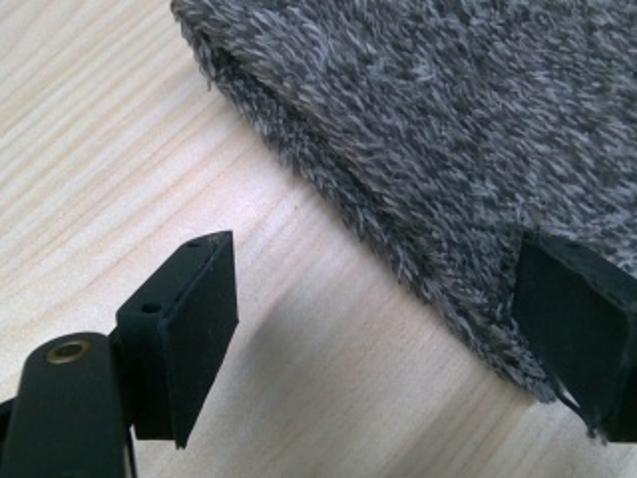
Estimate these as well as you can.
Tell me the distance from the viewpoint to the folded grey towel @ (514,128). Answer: 10.8 centimeters.
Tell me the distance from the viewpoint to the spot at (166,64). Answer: 15.6 centimeters.
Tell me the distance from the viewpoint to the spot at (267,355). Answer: 11.3 centimeters.
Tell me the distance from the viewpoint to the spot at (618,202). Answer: 9.8 centimeters.
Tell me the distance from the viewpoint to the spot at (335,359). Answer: 11.0 centimeters.
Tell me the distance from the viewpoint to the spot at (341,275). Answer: 11.8 centimeters.
